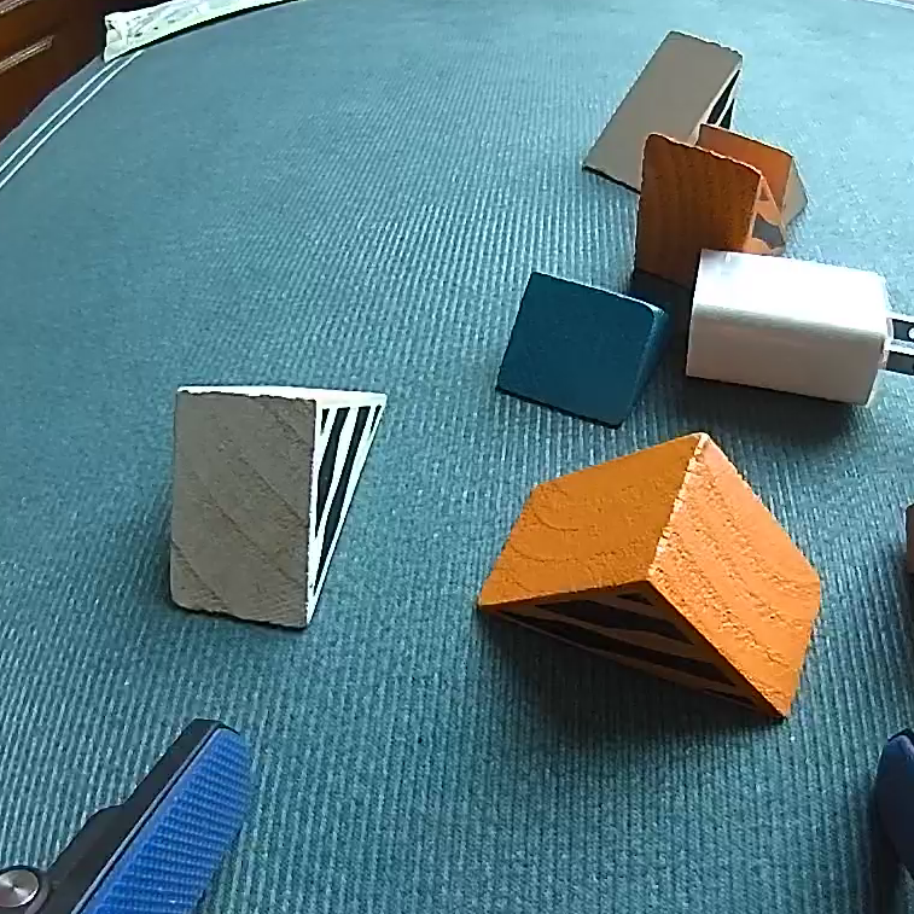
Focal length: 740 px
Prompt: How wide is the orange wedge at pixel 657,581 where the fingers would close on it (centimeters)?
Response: approx. 3.8 cm

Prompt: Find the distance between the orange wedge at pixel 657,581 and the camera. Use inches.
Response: approx. 3.9 in

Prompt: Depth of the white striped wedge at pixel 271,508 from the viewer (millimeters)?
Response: approx. 121 mm

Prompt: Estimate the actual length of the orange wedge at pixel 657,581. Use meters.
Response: approx. 0.056 m

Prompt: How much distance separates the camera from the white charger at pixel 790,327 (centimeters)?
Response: approx. 14.4 cm

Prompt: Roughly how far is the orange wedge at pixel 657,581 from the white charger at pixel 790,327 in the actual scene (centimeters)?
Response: approx. 7.3 cm

